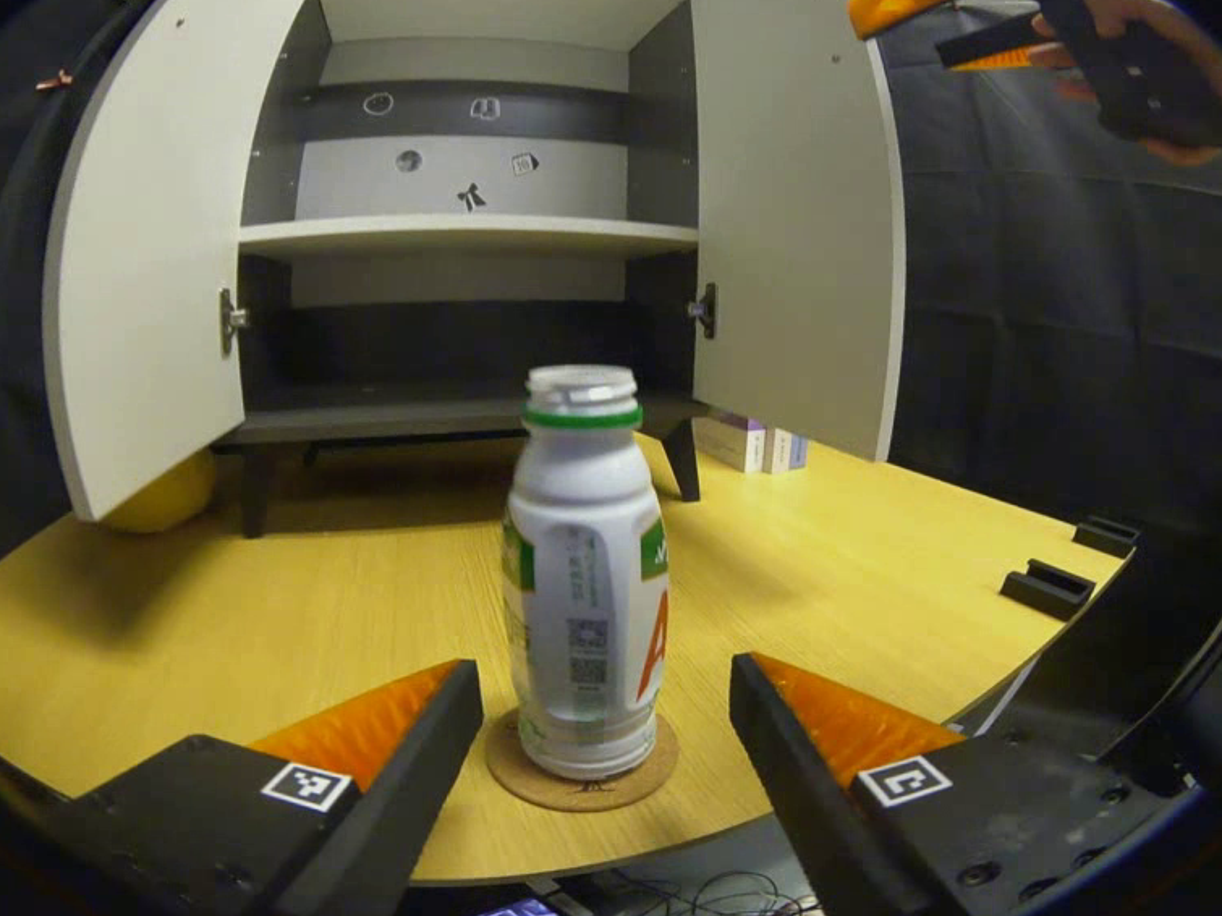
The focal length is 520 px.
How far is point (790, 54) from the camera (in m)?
0.317
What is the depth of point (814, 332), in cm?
37.0
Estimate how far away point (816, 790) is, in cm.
7.0
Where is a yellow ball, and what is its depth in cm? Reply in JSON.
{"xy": [164, 494], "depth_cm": 40.9}
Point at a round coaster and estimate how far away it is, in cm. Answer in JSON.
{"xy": [580, 795], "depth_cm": 19.2}
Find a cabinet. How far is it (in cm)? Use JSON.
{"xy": [489, 182], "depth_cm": 68.7}
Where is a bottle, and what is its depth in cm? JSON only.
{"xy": [585, 578], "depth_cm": 16.5}
